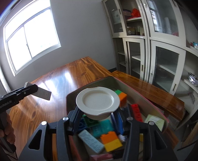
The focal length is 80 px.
| the small white dish at pixel 97,99/the open pink storage box at pixel 142,97 farther from lens | open pink storage box |
| pixel 101,20/the wooden bench at pixel 148,89 farther from lens | pixel 101,20 |
| pixel 64,102/pixel 125,86 farther from lens | pixel 64,102 |
| pixel 132,33/pixel 93,80 farther from lens | pixel 132,33 |
